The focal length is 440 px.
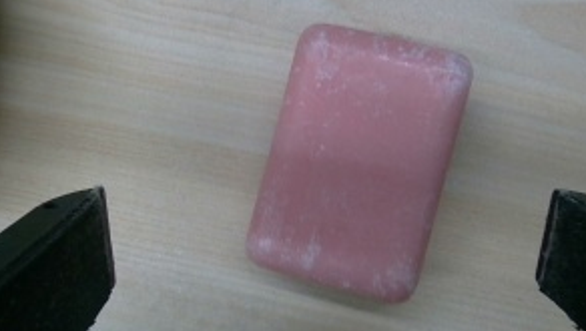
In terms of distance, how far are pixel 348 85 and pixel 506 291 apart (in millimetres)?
90

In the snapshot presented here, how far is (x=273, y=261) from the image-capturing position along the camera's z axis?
13.0 cm

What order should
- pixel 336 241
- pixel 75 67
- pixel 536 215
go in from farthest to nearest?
1. pixel 75 67
2. pixel 536 215
3. pixel 336 241

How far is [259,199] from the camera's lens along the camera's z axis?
134 mm

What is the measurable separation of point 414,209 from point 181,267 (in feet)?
0.292

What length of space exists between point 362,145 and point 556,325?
0.305ft

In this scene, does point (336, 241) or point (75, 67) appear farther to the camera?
point (75, 67)

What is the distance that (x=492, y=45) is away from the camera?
5.99 inches

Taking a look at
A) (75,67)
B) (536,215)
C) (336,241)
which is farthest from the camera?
(75,67)

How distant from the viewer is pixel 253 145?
0.161 meters

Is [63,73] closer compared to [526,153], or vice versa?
[526,153]

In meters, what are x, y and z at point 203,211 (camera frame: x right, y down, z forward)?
(-0.033, 0.017, 0.162)

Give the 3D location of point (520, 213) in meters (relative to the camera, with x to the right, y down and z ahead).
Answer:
(0.078, 0.017, 0.149)

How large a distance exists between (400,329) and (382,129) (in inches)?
2.89

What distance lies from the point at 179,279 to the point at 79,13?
0.365 ft

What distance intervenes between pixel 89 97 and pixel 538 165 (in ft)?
0.545

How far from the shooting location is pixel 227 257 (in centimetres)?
16.1

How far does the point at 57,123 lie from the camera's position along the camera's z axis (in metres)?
0.169

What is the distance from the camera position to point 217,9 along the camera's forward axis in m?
0.164

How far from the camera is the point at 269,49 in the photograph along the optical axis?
16.1cm

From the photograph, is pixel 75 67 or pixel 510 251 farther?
pixel 75 67

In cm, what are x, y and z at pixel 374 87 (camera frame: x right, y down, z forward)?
(2.4, -2.3, 13.0)

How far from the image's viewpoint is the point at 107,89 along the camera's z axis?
0.167 meters
